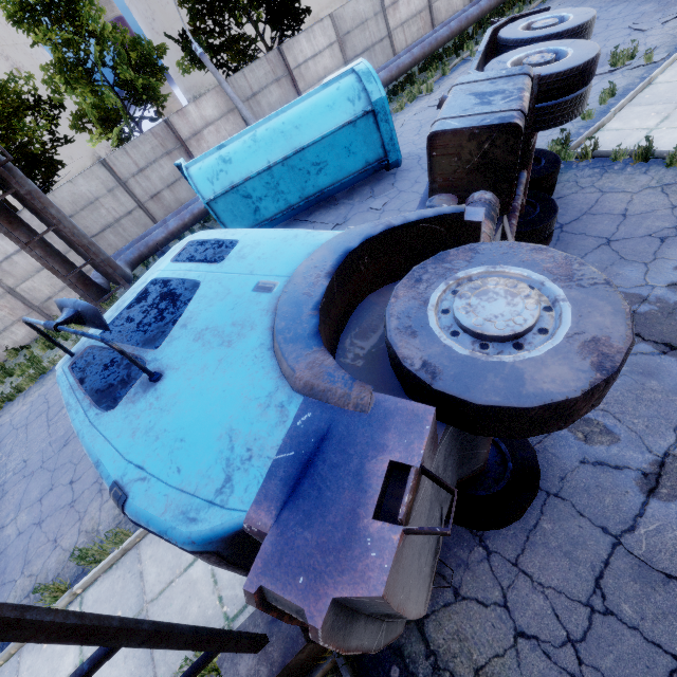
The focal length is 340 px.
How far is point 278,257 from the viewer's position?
8.71ft

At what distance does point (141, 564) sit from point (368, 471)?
17.9ft

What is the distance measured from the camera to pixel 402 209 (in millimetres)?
8688

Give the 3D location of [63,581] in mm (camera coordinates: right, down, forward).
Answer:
(-4276, 3782, 5273)

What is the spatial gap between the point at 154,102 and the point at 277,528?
74.1 ft

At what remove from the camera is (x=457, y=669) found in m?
3.00

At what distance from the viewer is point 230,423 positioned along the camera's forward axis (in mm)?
1781

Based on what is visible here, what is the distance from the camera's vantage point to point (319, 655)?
11.0 feet

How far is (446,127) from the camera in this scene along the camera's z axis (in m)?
3.07

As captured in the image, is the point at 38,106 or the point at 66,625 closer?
the point at 66,625

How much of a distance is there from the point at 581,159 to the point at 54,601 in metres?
12.1

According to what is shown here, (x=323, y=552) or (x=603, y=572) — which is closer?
(x=323, y=552)

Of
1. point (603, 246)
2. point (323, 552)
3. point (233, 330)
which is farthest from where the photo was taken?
point (603, 246)

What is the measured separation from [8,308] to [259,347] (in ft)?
54.3

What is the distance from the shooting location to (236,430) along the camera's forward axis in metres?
1.75

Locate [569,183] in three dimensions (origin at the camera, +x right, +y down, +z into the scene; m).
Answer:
(4.57, -3.06, 6.69)

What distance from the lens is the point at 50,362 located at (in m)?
11.2

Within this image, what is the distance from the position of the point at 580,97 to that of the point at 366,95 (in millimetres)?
6034

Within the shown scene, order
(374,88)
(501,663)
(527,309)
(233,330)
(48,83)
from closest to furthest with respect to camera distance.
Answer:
(527,309), (233,330), (501,663), (374,88), (48,83)

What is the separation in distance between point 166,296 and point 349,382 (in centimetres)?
267

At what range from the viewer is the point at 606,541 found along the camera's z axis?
10.3ft

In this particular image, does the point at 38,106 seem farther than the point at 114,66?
No

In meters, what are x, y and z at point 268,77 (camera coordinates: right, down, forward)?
(-3.04, -11.27, 14.63)
